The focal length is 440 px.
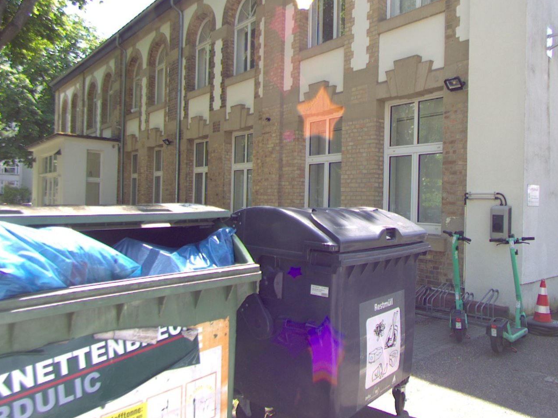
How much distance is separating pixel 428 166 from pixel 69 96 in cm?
2112

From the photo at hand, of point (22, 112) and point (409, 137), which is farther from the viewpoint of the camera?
point (22, 112)

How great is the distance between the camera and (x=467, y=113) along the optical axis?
6.44 metres

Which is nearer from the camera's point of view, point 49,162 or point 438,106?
point 438,106

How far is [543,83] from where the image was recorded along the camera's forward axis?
6033 mm

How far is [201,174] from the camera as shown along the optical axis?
531 inches

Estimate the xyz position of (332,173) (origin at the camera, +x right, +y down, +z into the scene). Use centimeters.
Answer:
(119, -76, 956)

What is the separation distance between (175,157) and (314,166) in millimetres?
5488

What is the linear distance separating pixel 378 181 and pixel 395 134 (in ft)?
3.35

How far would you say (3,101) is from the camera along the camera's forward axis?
95.7 ft

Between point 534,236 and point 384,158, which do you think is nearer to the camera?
point 534,236

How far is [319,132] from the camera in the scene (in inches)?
389

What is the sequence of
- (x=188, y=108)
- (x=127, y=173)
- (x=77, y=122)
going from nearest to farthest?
(x=188, y=108) → (x=127, y=173) → (x=77, y=122)

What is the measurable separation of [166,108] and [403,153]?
29.7ft

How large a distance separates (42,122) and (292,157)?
104 feet

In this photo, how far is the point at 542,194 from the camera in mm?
6014

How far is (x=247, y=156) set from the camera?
11.2 metres

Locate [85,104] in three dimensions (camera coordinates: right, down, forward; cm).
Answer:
(-921, -478, 2093)

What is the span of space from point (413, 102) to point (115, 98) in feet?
44.3

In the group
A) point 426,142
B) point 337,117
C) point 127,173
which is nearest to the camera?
point 426,142

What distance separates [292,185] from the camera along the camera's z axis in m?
9.45

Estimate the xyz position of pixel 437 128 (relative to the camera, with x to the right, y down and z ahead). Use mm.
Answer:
(2796, -1372, 7601)

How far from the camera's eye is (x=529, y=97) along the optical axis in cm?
572
